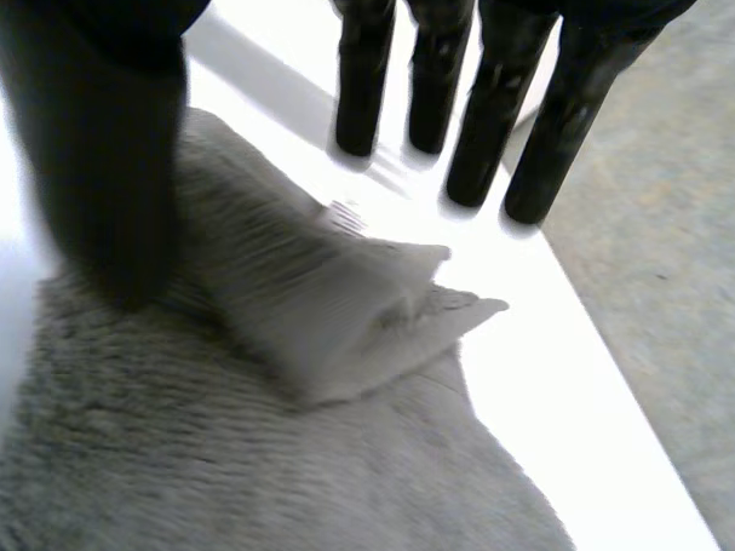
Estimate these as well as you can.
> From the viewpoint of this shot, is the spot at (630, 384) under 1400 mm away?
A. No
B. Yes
B.
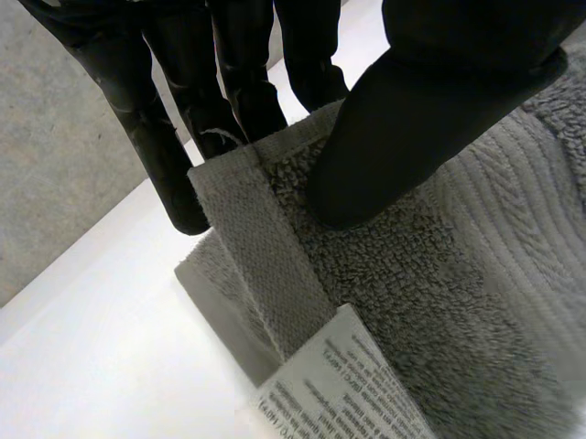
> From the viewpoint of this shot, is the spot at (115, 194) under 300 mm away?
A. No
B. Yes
A.
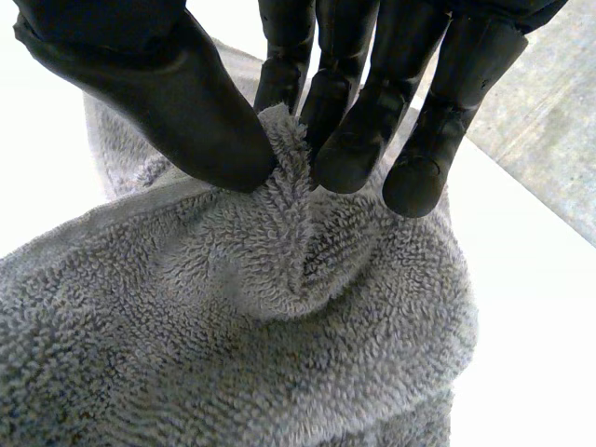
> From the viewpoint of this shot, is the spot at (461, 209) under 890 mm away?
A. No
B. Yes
B.
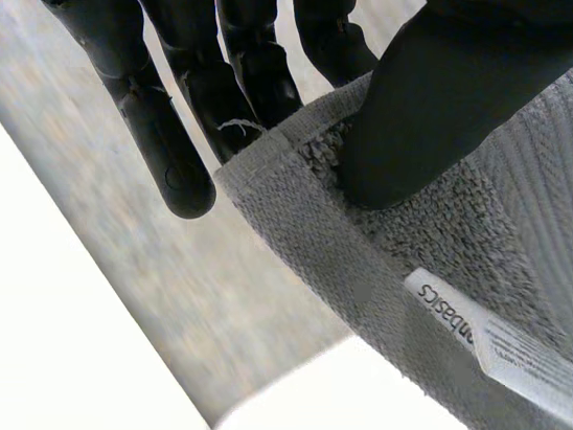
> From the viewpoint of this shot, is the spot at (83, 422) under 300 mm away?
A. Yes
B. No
B.
